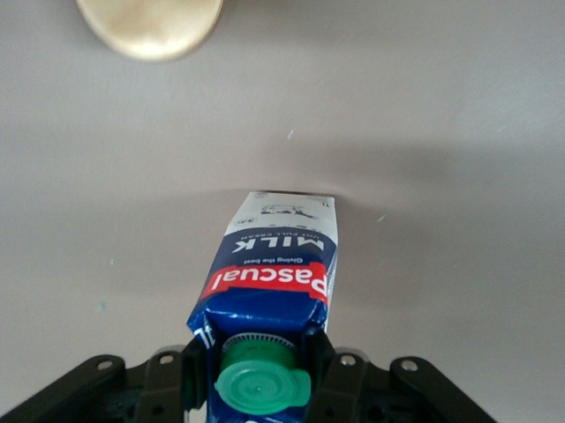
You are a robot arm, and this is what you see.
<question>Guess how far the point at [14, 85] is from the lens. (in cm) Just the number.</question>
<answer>31.3</answer>
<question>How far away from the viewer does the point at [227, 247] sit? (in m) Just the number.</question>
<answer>0.176</answer>
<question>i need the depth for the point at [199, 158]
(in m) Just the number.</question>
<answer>0.325</answer>
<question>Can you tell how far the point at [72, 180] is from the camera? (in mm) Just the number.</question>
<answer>335</answer>
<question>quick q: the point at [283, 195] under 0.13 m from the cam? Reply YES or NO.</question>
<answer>NO</answer>
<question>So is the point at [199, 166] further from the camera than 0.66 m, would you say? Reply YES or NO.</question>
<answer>NO</answer>
